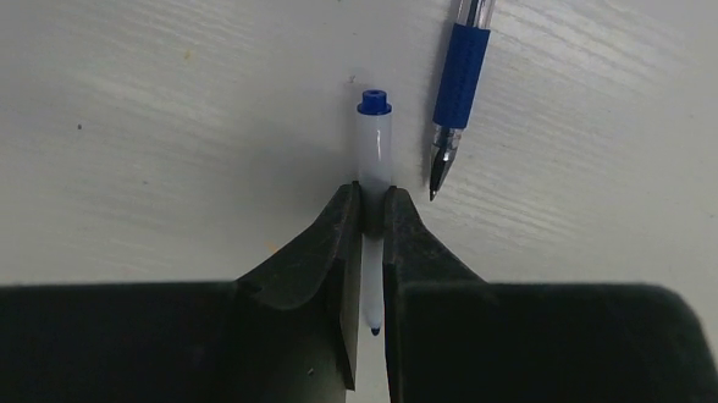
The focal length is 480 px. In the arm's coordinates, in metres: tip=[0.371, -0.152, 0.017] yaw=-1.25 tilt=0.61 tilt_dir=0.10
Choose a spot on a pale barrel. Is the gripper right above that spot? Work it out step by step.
Pale barrel: pixel (375, 143)
Where the gripper would land: (374, 193)
Gap right in the picture ≈ 0.000 m
Gap up in the picture ≈ 0.018 m
Picture right, in the arm's axes = (cos(yaw), sin(yaw)) = (cos(-1.25), sin(-1.25)) = (0.315, -0.949)
Picture up, in the arm's axes = (-sin(yaw), cos(yaw)) = (0.949, 0.315)
Move = gap right * picture right + gap up * picture up = 0.000 * (0.315, -0.949) + 0.018 * (0.949, 0.315) = (0.017, 0.006) m
Goal = tip + move = (0.371, -0.152) + (0.017, 0.006) = (0.388, -0.146) m
Distance to move = sqrt(0.017^2 + 0.006^2) = 0.018 m
Lined up (within 0.02 m)? 0.018 < 0.02, so yes
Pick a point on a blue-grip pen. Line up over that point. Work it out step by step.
Blue-grip pen: pixel (467, 68)
Where the gripper would land: (374, 193)
Gap right in the picture ≈ 0.025 m
Gap up in the picture ≈ 0.040 m
Picture right, in the arm's axes = (cos(yaw), sin(yaw)) = (cos(-1.25), sin(-1.25)) = (0.315, -0.949)
Picture up, in the arm's axes = (-sin(yaw), cos(yaw)) = (0.949, 0.315)
Move = gap right * picture right + gap up * picture up = 0.025 * (0.315, -0.949) + 0.040 * (0.949, 0.315) = (0.046, -0.011) m
Goal = tip + move = (0.371, -0.152) + (0.046, -0.011) = (0.417, -0.163) m
Distance to move = sqrt(0.046^2 + (-0.011)^2) = 0.047 m
Lined up to begin with (within 0.02 m)? 0.047 >= 0.02, so no
